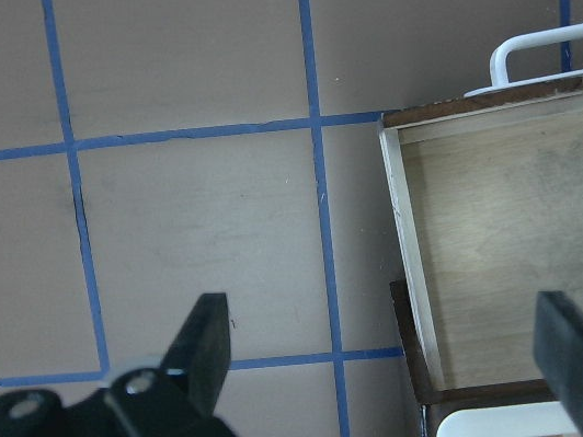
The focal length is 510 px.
Distance, please: fingertips to the spot @ x=534, y=241. Answer in a sentence.
Answer:
It measures 251 mm.
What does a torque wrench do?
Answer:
It tightens a bolt or nut to a chosen torque.
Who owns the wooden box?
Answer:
Can't tell from the photo.
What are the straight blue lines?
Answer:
They look like strips of blue tape laid in a grid.
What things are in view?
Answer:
Gripper, taped surface, wooden box or drawer, white handle, white object.
